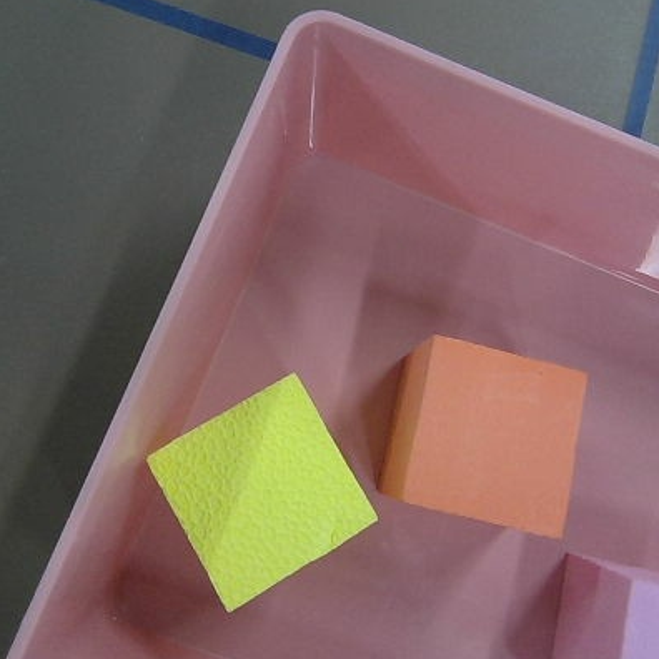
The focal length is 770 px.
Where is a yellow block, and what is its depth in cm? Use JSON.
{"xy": [262, 490], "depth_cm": 27.4}
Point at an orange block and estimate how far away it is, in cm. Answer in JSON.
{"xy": [486, 436], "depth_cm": 28.5}
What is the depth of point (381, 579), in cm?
33.1
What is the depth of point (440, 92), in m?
0.283
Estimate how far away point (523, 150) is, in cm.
30.0
